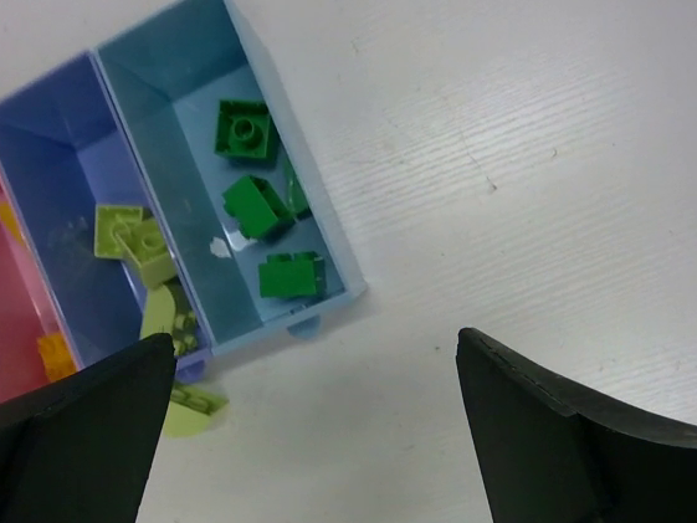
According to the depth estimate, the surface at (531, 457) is 9 centimeters from the camera.
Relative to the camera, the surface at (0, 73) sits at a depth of 33 centimeters.
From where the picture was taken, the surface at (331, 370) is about 30 centimeters away.
